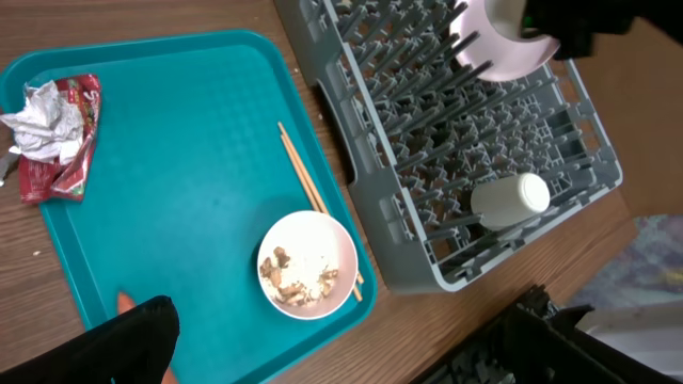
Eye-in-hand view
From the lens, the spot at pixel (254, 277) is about 15.9 inches away.
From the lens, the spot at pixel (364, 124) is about 17.0 inches away.
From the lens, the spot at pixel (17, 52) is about 14.0 inches away.
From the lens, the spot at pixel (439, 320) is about 20.0 inches away.
